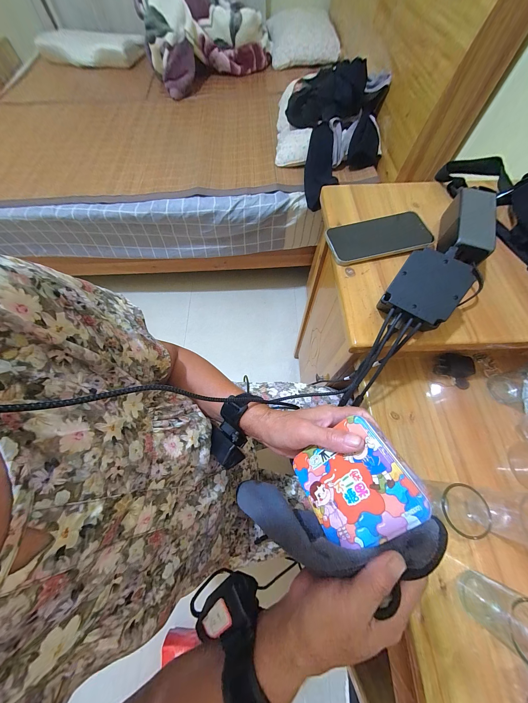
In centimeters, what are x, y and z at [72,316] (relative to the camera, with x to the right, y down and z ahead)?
(-16.8, -3.0, 20.0)

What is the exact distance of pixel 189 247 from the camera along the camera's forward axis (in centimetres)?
100.4

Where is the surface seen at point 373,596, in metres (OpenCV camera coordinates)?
(0.088, 0.198, 0.184)

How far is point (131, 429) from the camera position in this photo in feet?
0.740

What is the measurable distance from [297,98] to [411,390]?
1200 millimetres

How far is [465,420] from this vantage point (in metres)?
0.363

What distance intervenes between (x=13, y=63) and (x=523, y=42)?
2.440 m

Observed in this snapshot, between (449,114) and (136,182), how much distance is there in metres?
1.124

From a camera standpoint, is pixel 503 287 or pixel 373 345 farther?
pixel 503 287

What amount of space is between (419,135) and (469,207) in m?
0.667

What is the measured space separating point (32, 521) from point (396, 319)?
0.380m

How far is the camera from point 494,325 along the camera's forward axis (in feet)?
1.046

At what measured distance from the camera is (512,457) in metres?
0.343

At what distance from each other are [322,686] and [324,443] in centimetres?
115.3

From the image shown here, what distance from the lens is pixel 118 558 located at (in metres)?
0.203

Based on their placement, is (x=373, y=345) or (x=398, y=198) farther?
(x=398, y=198)

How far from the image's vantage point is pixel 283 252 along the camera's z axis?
42.78 inches

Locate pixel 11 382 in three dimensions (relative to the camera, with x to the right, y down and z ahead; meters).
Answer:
(-0.168, 0.021, 0.152)

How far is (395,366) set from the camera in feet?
1.295

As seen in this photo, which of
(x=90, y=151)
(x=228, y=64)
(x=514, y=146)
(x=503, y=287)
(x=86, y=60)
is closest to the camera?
(x=503, y=287)

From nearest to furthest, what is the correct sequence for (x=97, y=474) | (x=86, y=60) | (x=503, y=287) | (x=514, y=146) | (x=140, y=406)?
(x=97, y=474) < (x=140, y=406) < (x=503, y=287) < (x=514, y=146) < (x=86, y=60)

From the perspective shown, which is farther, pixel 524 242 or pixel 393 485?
pixel 524 242

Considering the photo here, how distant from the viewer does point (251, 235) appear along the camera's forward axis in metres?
0.975
